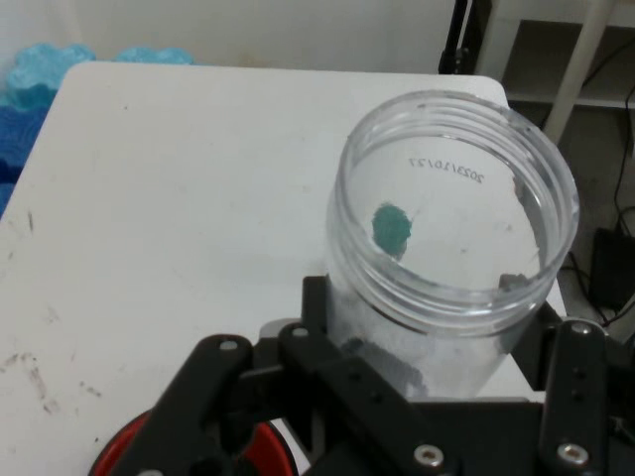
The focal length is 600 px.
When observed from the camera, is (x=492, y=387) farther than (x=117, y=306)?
No

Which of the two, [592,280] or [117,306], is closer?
[117,306]

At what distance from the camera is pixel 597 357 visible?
12.9 centimetres

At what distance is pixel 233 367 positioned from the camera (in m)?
0.132

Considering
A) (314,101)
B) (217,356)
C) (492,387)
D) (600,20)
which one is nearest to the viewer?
(217,356)

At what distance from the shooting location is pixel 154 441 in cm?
10.5

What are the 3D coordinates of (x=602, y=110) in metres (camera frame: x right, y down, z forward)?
(0.764, -0.341, 1.629)

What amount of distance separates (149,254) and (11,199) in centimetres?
18.3

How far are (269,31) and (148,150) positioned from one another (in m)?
0.550

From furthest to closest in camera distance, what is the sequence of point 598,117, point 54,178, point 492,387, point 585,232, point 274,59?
point 598,117 → point 585,232 → point 274,59 → point 54,178 → point 492,387

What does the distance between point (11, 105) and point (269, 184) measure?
45.1cm

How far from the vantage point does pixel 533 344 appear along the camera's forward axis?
0.161 metres

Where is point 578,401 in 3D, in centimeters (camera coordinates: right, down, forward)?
(4.8, 3.0, 11.2)

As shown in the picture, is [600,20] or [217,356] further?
[600,20]

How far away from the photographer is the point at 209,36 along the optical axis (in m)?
1.193

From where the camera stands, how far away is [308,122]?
0.767m

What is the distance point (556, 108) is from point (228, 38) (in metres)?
0.695

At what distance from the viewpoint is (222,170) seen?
712 millimetres

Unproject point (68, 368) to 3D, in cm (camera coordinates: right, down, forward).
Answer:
(-22.8, 12.0, 55.4)

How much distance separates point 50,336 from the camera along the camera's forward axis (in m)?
0.573

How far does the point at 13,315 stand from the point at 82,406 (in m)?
0.126

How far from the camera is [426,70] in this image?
1.254 meters

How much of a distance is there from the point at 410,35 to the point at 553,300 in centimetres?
73.6
